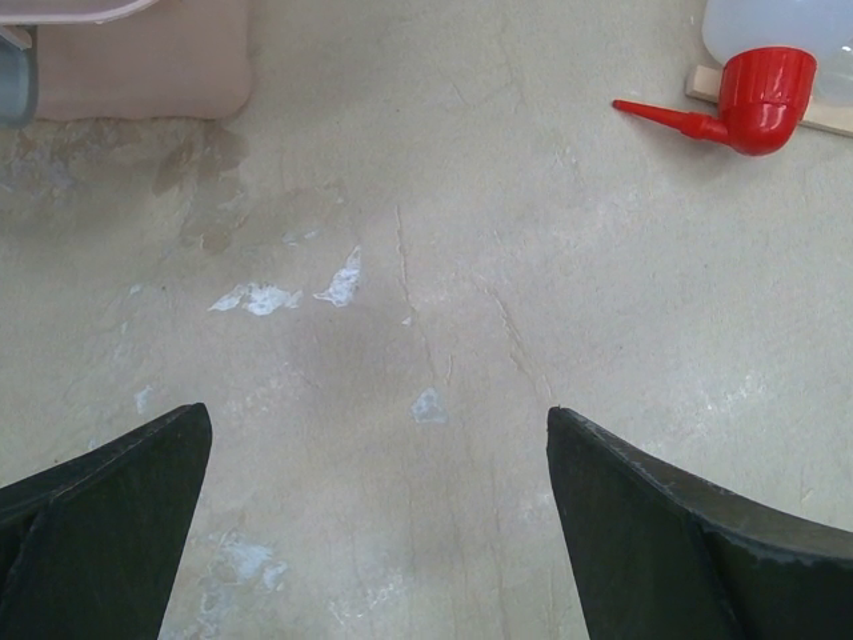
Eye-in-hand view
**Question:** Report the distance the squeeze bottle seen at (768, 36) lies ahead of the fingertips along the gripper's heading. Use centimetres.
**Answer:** 16.0

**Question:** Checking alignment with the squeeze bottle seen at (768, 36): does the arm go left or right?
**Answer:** right

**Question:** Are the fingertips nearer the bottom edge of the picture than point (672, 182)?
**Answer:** yes

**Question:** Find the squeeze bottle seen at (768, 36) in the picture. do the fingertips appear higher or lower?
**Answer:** lower

